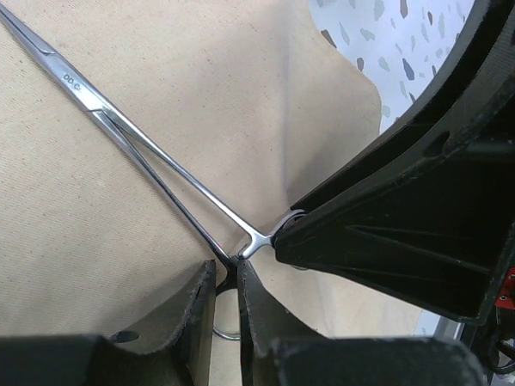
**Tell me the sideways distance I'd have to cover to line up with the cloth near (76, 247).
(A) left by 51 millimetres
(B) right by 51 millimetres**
A

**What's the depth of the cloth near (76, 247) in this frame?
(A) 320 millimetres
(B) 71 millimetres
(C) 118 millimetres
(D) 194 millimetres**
C

